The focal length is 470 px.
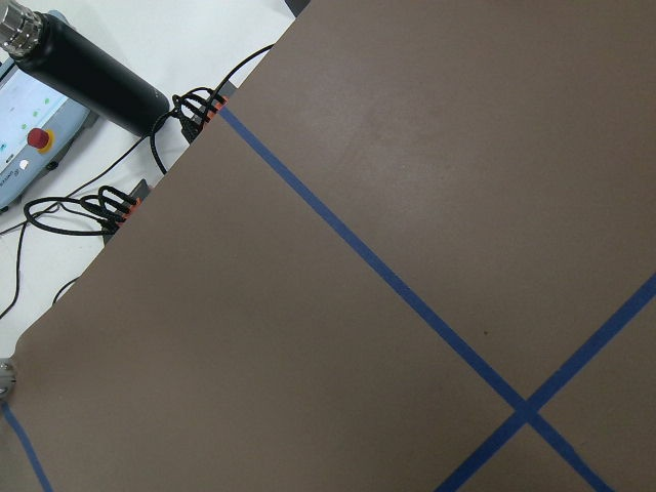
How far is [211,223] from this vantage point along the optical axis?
0.472m

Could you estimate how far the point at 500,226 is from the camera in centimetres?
37.2

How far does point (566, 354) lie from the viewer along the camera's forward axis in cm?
33.7

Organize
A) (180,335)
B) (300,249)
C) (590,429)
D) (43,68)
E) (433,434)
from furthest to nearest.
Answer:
(43,68), (180,335), (300,249), (433,434), (590,429)

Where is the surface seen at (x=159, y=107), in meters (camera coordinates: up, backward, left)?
(0.188, -0.648, 0.232)

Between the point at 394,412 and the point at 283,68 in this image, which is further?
the point at 283,68

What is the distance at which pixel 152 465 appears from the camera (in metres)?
0.441

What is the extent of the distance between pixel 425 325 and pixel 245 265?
17.7cm

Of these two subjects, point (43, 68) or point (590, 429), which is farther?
point (43, 68)

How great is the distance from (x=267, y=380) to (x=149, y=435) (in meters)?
0.135

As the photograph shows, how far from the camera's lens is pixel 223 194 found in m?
0.473

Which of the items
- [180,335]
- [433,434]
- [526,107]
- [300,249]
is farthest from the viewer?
[180,335]

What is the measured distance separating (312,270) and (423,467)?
18.2cm

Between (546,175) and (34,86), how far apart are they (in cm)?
76.1

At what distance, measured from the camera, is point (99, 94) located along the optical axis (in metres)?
0.577

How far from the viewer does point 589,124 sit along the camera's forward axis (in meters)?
0.363

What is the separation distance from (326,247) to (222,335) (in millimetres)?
129

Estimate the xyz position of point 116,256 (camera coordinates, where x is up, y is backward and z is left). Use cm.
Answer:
(-1.3, -50.8, 22.8)

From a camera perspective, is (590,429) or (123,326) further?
(123,326)

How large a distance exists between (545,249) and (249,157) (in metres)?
0.283

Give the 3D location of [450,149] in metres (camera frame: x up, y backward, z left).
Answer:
(0.080, -0.399, -0.103)

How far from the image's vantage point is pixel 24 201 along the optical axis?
73.9cm

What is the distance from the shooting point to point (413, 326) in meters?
0.380
